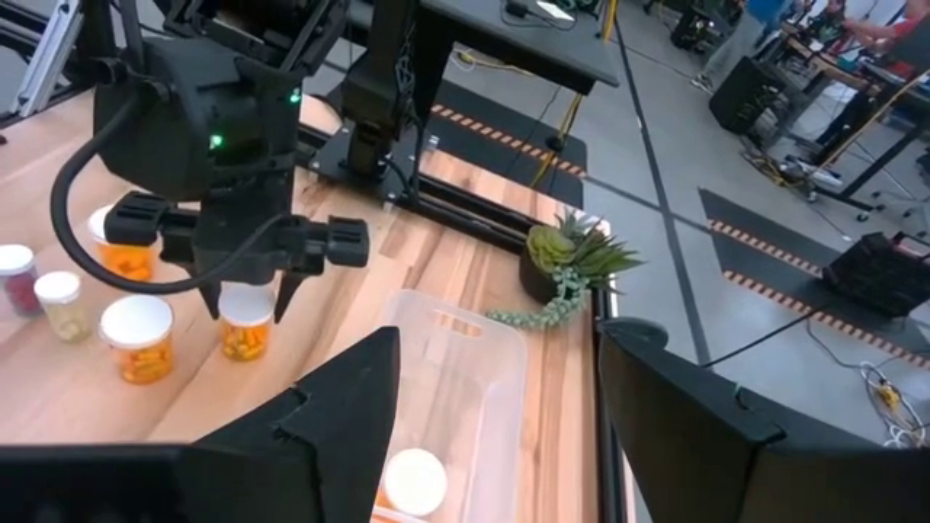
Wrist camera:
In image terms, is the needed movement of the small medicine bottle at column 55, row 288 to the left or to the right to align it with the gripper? Right.
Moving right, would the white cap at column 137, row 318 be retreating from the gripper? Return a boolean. False
